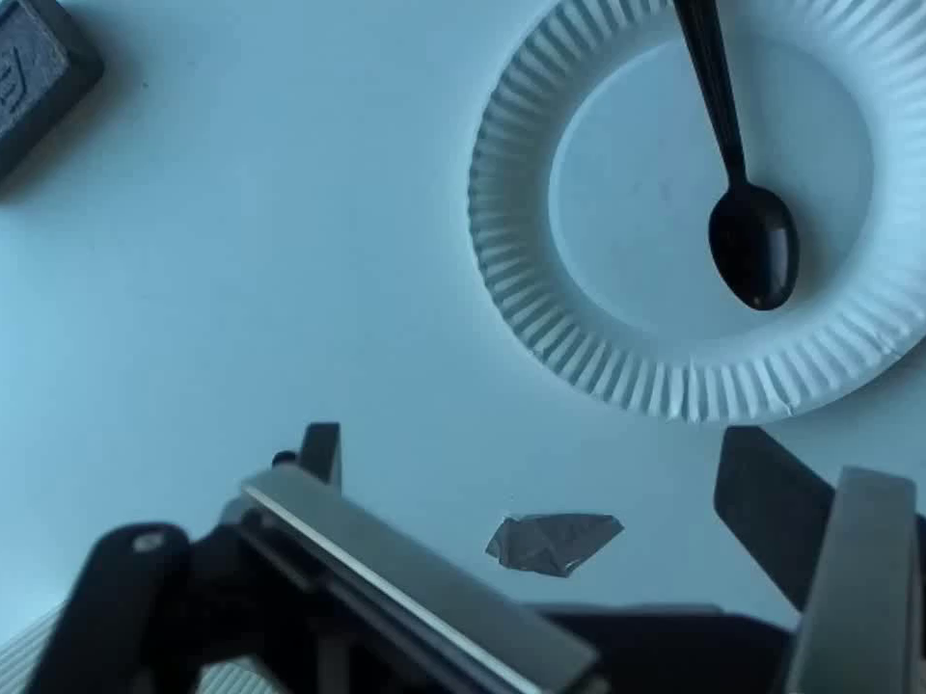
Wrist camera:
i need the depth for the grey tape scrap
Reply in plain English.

The distance between the camera and the grey tape scrap comes out to 39.1 centimeters.

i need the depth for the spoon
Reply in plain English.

The distance between the camera and the spoon comes out to 32.0 centimeters.

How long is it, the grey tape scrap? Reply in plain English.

Measured along its longest side, the grey tape scrap is about 6.5 centimeters.

